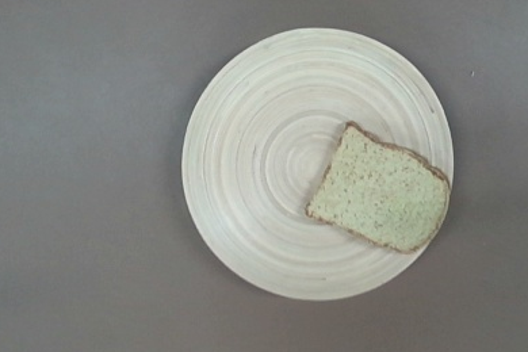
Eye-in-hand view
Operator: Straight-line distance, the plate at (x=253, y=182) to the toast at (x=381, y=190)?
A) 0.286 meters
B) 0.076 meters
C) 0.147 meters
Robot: C) 0.147 meters
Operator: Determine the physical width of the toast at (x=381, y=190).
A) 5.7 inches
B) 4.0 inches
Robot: A) 5.7 inches
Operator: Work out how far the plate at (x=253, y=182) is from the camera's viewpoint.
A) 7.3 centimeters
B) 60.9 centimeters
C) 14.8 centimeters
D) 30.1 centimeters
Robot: B) 60.9 centimeters
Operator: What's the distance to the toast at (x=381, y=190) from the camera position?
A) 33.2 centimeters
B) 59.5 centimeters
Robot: B) 59.5 centimeters
